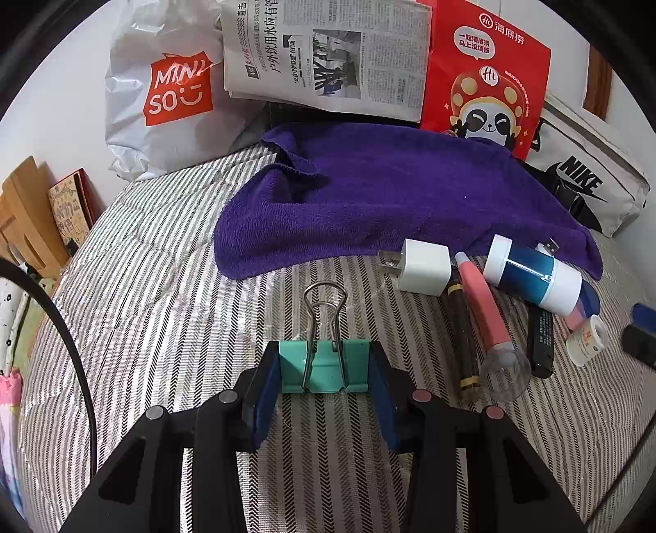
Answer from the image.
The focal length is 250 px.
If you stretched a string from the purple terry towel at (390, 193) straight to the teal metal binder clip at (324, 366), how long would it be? 0.173 metres.
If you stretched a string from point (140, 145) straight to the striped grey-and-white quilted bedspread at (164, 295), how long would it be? 0.232 metres.
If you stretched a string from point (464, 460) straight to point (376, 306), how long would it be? 0.101 metres.
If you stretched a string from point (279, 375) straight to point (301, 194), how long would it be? 0.149 metres.
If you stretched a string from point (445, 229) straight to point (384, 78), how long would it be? 0.247 metres.
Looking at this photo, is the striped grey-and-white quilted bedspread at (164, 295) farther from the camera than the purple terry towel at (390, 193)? No.
